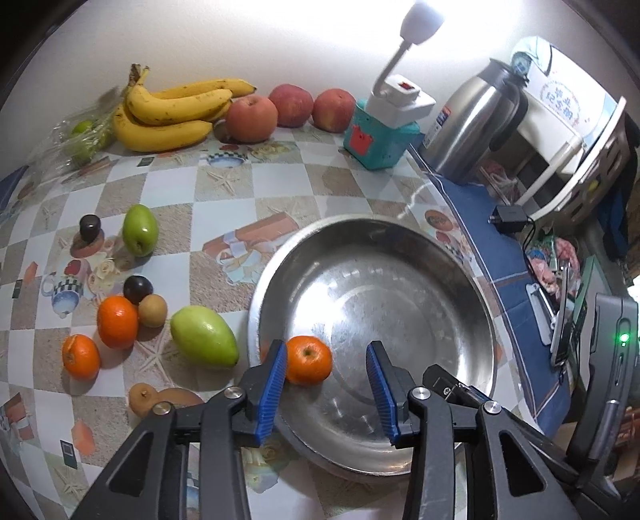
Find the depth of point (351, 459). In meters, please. about 0.140 meters
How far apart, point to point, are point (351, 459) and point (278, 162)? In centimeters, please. about 32.0 centimeters
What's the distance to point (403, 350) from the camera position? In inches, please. about 8.3 inches
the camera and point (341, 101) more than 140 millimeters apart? yes
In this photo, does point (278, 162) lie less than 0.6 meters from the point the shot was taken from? yes
